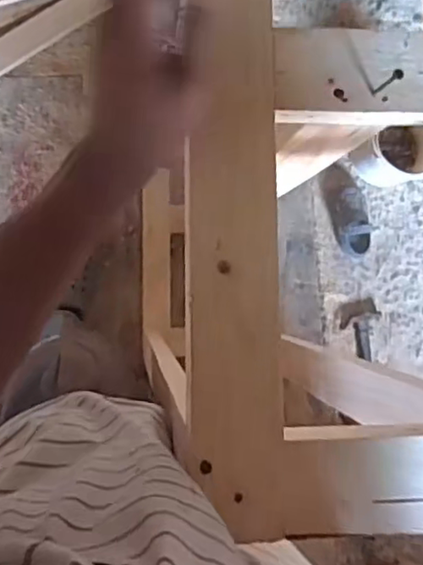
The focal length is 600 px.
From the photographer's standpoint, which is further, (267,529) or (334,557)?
(334,557)

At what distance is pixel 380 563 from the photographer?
151.2 cm

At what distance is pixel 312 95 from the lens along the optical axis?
0.423 metres

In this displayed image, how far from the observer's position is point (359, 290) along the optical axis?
1.528 metres

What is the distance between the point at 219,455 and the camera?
418mm

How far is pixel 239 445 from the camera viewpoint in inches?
16.47

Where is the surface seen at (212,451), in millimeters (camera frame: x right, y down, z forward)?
(0, 108, 417)

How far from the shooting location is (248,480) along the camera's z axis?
1.383ft

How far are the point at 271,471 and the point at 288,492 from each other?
0.71 inches

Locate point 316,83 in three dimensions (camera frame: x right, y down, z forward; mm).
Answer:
(76, -144, 423)

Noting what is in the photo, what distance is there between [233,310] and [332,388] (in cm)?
47.3

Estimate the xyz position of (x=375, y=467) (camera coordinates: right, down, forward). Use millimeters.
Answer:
(110, 122, 433)

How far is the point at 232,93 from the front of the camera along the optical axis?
41.3 centimetres

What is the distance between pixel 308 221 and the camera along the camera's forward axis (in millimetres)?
1485

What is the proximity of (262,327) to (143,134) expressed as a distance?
0.153m

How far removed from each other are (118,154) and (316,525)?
27.6cm

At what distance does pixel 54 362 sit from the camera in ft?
2.259

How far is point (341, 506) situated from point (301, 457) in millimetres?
42

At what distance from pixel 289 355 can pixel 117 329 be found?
541 millimetres
